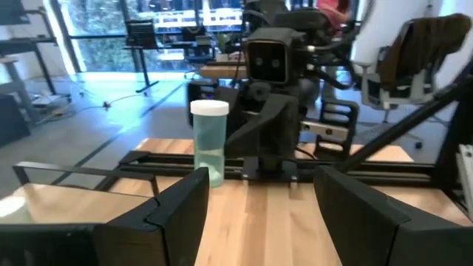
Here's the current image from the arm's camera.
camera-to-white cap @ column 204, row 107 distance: 160 millimeters
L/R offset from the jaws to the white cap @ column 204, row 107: Left 33 millimeters
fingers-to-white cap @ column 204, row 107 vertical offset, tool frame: Up 18 millimeters
